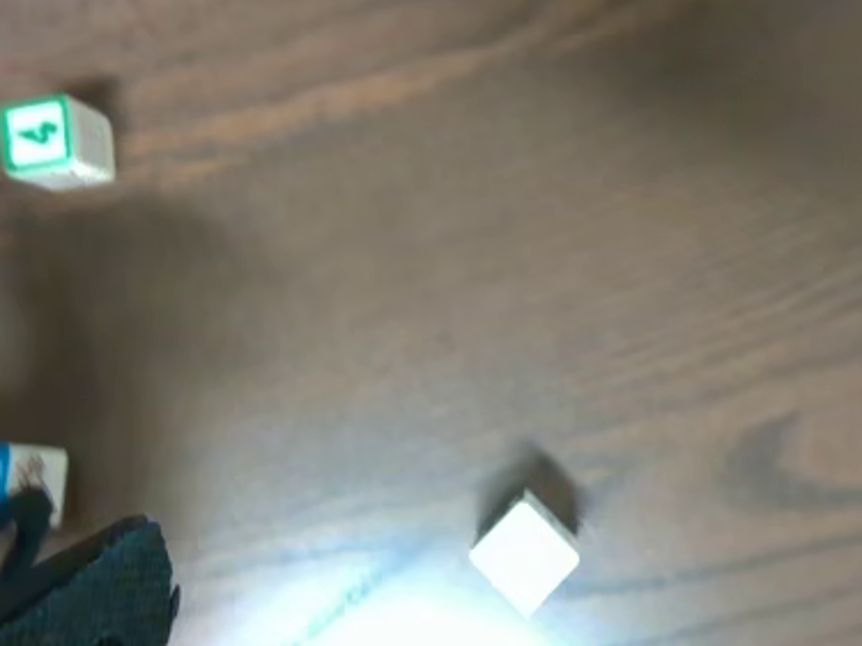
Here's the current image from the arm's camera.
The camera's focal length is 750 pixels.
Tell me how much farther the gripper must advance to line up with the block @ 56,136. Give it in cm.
22.8cm
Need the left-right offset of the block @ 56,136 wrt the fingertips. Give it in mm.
left 191mm
